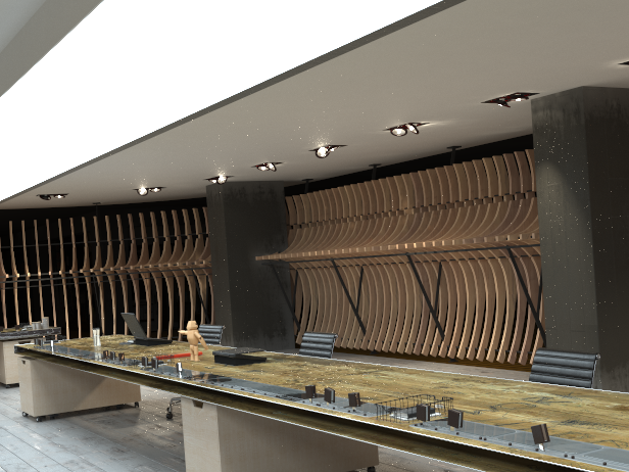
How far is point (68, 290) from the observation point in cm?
2428

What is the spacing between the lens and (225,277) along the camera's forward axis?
47.5ft

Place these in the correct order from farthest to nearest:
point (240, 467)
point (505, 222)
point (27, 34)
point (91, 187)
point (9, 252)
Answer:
point (9, 252) > point (91, 187) > point (505, 222) > point (240, 467) > point (27, 34)

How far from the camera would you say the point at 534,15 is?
5.38 metres

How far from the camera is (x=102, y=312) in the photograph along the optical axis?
16.6m

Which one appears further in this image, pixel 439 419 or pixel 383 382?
pixel 383 382

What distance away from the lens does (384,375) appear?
17.0 feet

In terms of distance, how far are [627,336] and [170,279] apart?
10.1 meters

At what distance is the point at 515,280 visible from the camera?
1078 cm

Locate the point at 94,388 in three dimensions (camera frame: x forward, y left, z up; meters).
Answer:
(9.35, 2.29, -1.59)

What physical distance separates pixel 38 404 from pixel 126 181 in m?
4.93

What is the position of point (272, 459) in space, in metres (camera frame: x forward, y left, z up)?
(5.52, 0.26, -1.38)

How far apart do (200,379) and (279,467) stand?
0.73 meters

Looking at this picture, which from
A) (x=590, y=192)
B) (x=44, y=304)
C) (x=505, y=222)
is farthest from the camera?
(x=44, y=304)

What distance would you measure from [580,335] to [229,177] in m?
7.02

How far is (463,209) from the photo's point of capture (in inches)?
448

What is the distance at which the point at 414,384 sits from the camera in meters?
4.73

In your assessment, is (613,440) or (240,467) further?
(240,467)

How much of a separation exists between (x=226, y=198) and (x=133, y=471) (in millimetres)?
8259

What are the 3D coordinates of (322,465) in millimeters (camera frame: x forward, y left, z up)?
(5695, -49, -1458)

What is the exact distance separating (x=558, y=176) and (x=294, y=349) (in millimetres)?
7301

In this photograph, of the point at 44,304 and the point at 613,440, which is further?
the point at 44,304

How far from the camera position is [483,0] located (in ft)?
16.3
